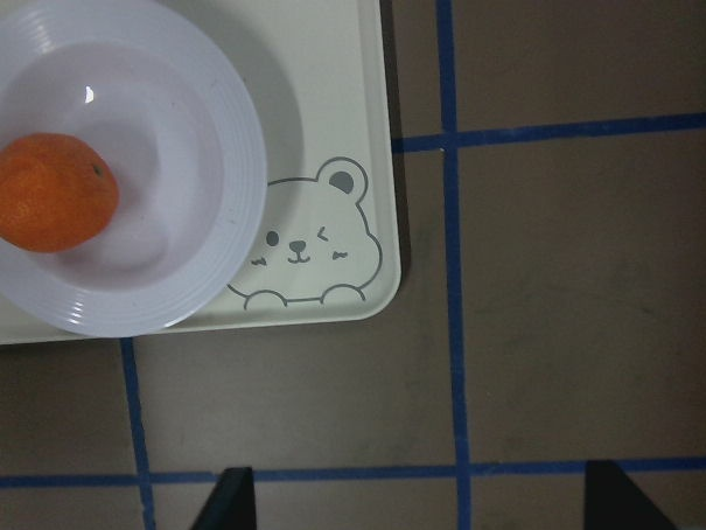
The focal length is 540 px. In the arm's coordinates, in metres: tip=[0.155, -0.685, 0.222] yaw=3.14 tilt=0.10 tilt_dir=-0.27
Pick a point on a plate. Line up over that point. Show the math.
Plate: pixel (120, 75)
Going straight down, the gripper lands at: (423, 334)
Gap right in the picture ≈ -0.195 m
Gap up in the picture ≈ 0.180 m
Picture right, in the arm's axes = (cos(yaw), sin(yaw)) = (cos(3.14), sin(3.14)) = (-1.000, 0.002)
Picture up, in the arm's axes = (-sin(yaw), cos(yaw)) = (-0.002, -1.000)
Move = gap right * picture right + gap up * picture up = -0.195 * (-1.000, 0.002) + 0.180 * (-0.002, -1.000) = (0.195, -0.180) m
Goal = tip + move = (0.155, -0.685) + (0.195, -0.180) = (0.350, -0.865) m
Distance to move = sqrt(0.195^2 + (-0.180)^2) = 0.265 m
Lined up before the move (within 0.02 m)? 0.265 >= 0.02, so no
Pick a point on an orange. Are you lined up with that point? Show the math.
Orange: pixel (58, 189)
Going straight down, the gripper lands at: (423, 334)
Gap right in the picture ≈ -0.212 m
Gap up in the picture ≈ 0.102 m
Picture right, in the arm's axes = (cos(yaw), sin(yaw)) = (cos(3.14), sin(3.14)) = (-1.000, 0.002)
Picture up, in the arm's axes = (-sin(yaw), cos(yaw)) = (-0.002, -1.000)
Move = gap right * picture right + gap up * picture up = -0.212 * (-1.000, 0.002) + 0.102 * (-0.002, -1.000) = (0.212, -0.102) m
Goal = tip + move = (0.155, -0.685) + (0.212, -0.102) = (0.367, -0.787) m
Distance to move = sqrt(0.212^2 + (-0.102)^2) = 0.235 m
Lined up (within 0.02 m)? 0.235 >= 0.02, so no
